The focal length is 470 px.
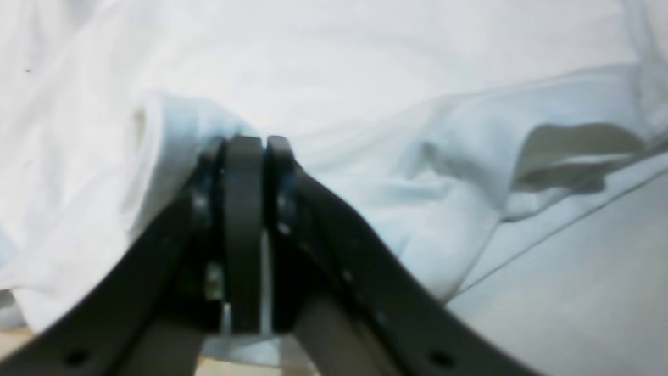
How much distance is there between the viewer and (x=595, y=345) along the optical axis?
0.673 ft

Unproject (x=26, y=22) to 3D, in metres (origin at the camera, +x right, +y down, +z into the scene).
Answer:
(-0.224, -0.120, 0.317)

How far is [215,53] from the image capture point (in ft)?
0.89

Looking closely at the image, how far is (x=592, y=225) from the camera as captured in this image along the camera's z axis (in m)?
0.22

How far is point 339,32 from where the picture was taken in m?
0.26

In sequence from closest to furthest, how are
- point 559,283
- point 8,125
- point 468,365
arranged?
point 468,365
point 559,283
point 8,125

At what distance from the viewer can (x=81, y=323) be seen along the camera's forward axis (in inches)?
2.37

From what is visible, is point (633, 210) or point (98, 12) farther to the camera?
point (98, 12)

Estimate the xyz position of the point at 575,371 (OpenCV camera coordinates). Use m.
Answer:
(0.100, 0.077, 0.205)

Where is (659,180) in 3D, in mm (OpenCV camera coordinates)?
(138, -3, 213)

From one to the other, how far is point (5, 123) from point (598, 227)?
1.158 feet

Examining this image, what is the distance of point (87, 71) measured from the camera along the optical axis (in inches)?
11.56

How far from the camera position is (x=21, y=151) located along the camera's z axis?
290mm

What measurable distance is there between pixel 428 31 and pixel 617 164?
0.11 meters

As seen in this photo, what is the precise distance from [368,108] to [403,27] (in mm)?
49

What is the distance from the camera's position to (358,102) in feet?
0.80

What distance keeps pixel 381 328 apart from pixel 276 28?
23.6 centimetres

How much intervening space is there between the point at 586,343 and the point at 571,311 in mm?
13

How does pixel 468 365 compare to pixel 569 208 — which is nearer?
pixel 468 365

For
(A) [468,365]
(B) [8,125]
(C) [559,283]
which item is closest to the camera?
(A) [468,365]

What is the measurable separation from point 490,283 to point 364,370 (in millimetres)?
166

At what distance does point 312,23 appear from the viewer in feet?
0.87

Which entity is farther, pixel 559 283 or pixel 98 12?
pixel 98 12
